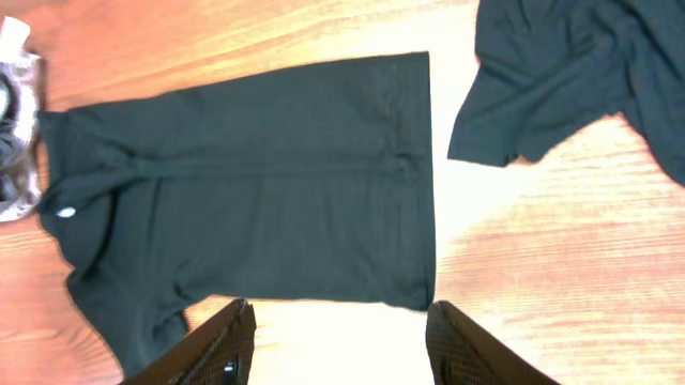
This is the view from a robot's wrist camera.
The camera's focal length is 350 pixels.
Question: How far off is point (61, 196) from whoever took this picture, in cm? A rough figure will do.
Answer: around 52 cm

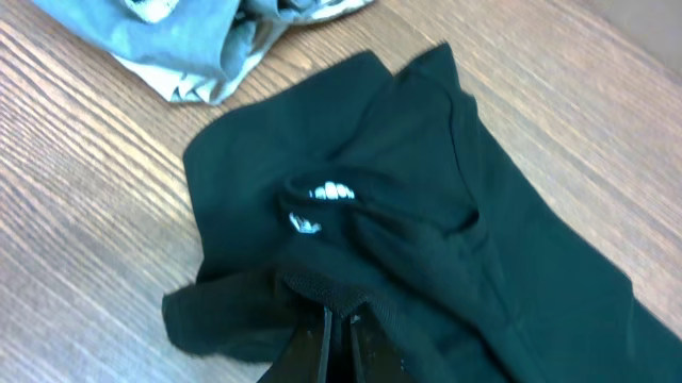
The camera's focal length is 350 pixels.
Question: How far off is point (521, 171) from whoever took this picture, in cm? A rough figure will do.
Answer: around 28 cm

